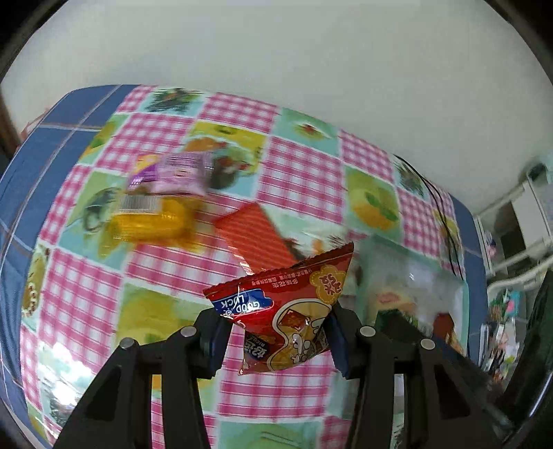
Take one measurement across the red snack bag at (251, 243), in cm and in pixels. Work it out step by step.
Real span: about 5.4 cm
Edge pixels: (234, 255), (274, 229)
Span in the image = sqrt((274 - 234)^2 + (255 - 229)^2) = 48 px
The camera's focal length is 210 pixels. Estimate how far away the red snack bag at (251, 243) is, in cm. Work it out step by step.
Distance from the camera = focal length * real span / span in the image = 210 * 5.4 / 48 = 23.6 cm
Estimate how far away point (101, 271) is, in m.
0.17
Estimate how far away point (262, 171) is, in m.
0.27
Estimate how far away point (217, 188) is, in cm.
24.7
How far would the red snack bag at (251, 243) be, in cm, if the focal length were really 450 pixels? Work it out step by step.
Distance from the camera = focal length * real span / span in the image = 450 * 5.4 / 48 = 50.6 cm
